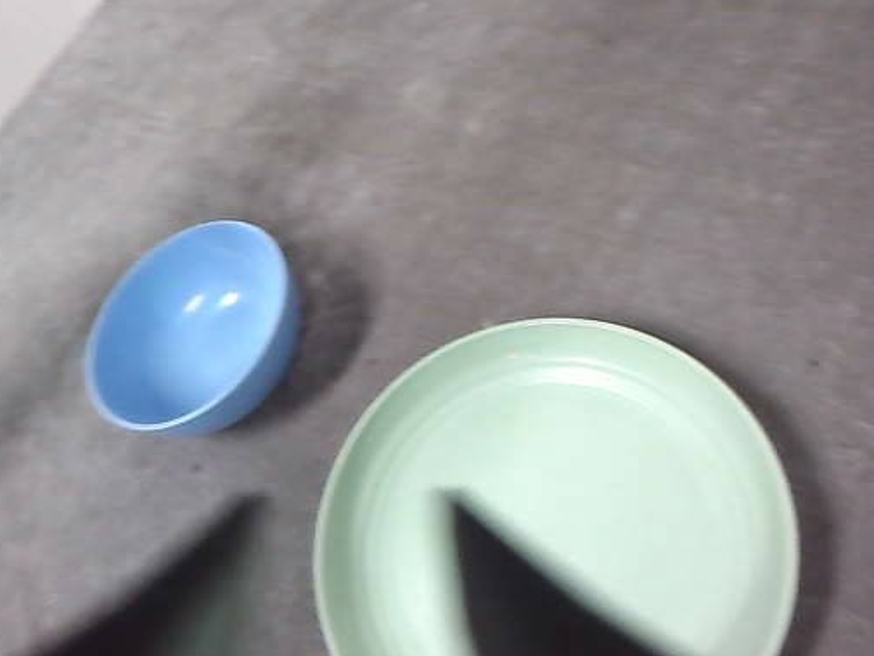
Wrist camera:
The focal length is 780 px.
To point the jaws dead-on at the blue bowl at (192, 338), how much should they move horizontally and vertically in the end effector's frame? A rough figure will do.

It's 4 in left and 4 in down.

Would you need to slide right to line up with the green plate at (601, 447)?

yes

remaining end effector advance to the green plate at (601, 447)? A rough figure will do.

Something like 8 in.

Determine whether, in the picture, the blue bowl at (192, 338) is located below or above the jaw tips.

The blue bowl at (192, 338) appears above the jaw tips in the picture.

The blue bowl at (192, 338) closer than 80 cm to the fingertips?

yes

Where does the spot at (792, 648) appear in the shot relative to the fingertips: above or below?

The spot at (792, 648) appears below the fingertips in the shot.

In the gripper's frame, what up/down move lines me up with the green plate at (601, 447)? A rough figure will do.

Move the gripper 4 in down.

